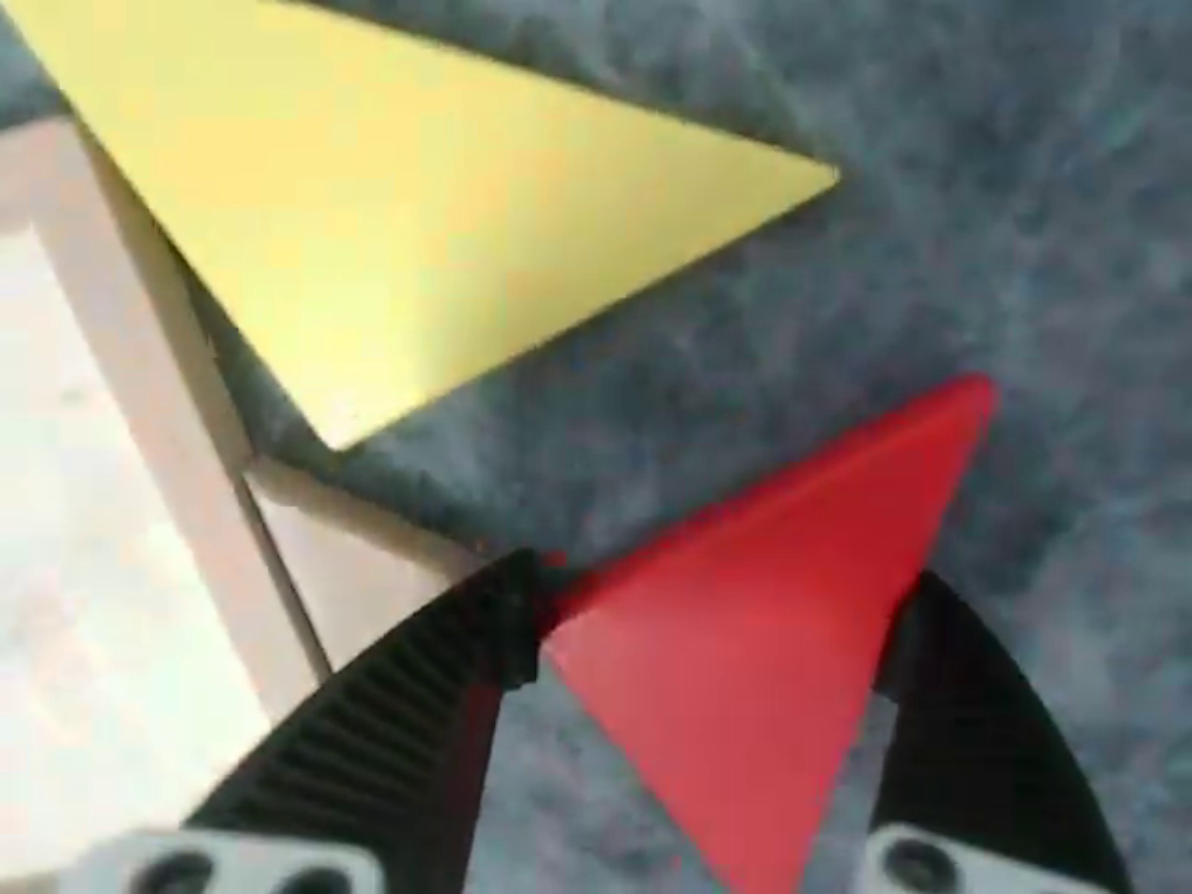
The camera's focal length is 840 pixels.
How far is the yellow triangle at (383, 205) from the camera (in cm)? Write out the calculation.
True size ≈ 4.5 cm
Opposite edges: (315, 426), (433, 45)
Size in pixels = √((433 - 315)² + (426 - 45)²) = 399 px
Depth = focal length × true size / size in pixels = 840 × 4.5 / 399 = 9.5 cm
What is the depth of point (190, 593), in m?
0.119
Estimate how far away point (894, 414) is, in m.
0.106
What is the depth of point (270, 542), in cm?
11.2
